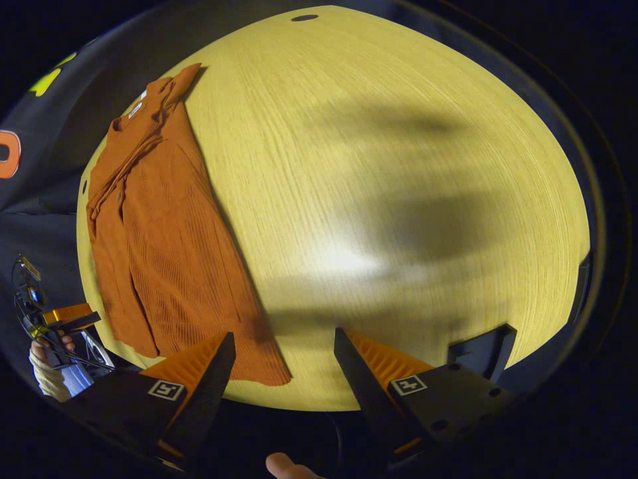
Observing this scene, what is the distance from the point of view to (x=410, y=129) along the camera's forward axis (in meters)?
0.14

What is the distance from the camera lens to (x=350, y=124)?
151 mm

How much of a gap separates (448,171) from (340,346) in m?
0.16

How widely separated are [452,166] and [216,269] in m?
0.22

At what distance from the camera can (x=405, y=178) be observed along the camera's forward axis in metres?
0.14

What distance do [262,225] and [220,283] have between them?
0.07 metres

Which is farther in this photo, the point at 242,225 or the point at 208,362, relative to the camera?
the point at 242,225

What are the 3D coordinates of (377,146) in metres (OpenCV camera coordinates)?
(0.048, -0.080, 0.145)

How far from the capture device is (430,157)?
0.13m

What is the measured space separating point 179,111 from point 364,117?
25.9 centimetres

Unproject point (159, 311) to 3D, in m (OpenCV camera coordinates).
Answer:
(-0.198, 0.104, 0.198)

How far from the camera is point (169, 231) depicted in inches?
7.76

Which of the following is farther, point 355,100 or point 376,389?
point 355,100

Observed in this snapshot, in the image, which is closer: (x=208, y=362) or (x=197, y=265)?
(x=208, y=362)

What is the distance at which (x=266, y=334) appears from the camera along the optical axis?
0.16m

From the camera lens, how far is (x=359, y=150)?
0.488 ft

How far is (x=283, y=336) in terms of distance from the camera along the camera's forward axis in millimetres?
163

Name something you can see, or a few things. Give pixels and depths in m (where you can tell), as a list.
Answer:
- dark bracket (481, 350)
- garment (155, 225): 0.207 m
